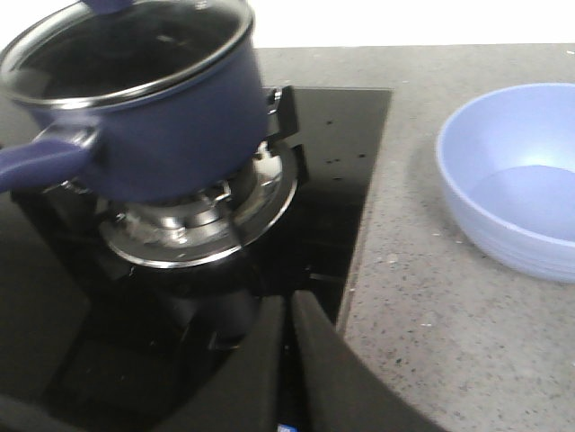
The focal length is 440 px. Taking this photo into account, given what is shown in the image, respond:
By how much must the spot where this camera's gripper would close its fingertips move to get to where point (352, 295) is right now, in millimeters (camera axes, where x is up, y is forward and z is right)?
(-29, 187, 42)

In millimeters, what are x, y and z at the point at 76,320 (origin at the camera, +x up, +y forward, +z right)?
(-82, 318, -154)

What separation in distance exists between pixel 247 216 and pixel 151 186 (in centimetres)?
9.2

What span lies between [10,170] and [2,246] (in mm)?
230

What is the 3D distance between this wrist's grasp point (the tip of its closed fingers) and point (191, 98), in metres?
0.176

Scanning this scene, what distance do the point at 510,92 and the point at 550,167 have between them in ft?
0.222

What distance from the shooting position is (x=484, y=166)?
1.091ft

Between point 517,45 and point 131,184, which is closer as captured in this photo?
point 131,184

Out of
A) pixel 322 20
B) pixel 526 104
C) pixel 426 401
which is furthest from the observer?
pixel 322 20

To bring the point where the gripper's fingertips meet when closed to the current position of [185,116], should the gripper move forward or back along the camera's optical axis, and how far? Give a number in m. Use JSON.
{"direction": "forward", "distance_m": 0.141}

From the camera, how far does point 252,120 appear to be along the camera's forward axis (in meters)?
0.303

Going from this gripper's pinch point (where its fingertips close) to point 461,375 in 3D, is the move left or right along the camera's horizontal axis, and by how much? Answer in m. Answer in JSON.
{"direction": "right", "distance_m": 0.098}

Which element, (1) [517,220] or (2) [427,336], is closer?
(2) [427,336]

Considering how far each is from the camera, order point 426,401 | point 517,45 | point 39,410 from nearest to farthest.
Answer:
1. point 426,401
2. point 39,410
3. point 517,45

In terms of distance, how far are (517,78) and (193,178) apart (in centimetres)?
35.2

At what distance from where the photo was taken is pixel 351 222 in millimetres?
344

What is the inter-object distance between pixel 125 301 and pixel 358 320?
16.9 centimetres

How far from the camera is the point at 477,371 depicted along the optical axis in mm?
256

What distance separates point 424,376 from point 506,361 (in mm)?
48

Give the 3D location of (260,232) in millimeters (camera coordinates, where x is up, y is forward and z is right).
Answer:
(-20, 343, -24)

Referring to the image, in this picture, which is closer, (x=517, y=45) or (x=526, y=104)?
(x=526, y=104)

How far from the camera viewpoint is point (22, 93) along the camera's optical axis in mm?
256

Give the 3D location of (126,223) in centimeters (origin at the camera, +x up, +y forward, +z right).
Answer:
(-1.4, 36.3, -13.5)

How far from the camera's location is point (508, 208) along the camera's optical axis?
324mm

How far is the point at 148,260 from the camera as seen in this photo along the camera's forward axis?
1.106ft

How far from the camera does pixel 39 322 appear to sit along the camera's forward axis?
0.322 m

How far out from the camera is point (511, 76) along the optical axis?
17.84 inches
